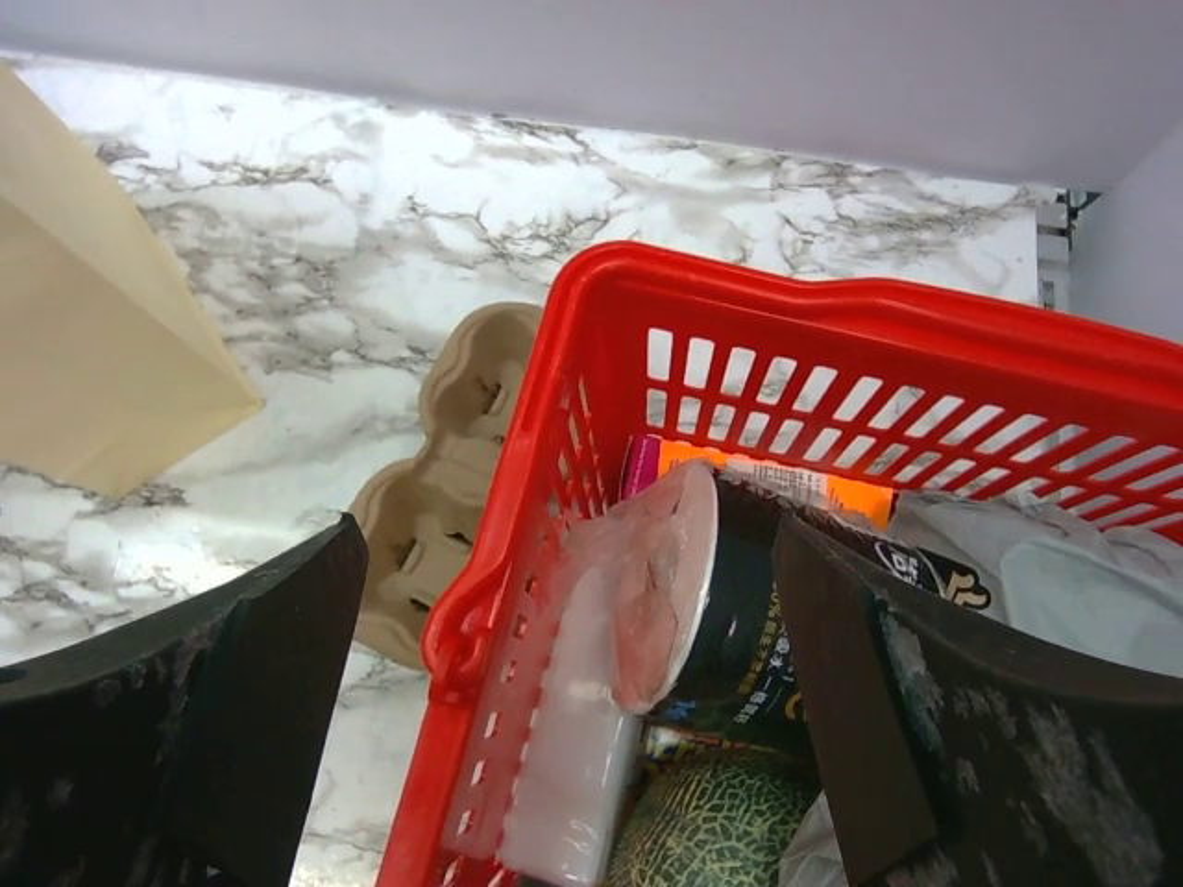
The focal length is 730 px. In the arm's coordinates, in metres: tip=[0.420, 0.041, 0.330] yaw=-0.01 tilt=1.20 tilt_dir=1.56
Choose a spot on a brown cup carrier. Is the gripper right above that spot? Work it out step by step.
Brown cup carrier: at (420, 507)
Spot straight below the gripper: (590, 643)
Error right in the image ≈ -0.099 m
Error up in the image ≈ 0.076 m
Image right, in the arm's axes = (cos(yaw), sin(yaw)) = (cos(-0.01), sin(-0.01)) = (1.000, -0.010)
Image up, in the arm's axes = (-sin(yaw), cos(yaw)) = (0.010, 1.000)
Move = error right * image right + error up * image up = -0.099 * (1.000, -0.010) + 0.076 * (0.010, 1.000) = (-0.098, 0.077) m
Goal = tip + move = (0.420, 0.041) + (-0.098, 0.077) = (0.322, 0.118) m
Distance to move = sqrt((-0.098)^2 + 0.077^2) = 0.125 m
Lined up (within 0.02 m)? 0.125 >= 0.02, so no
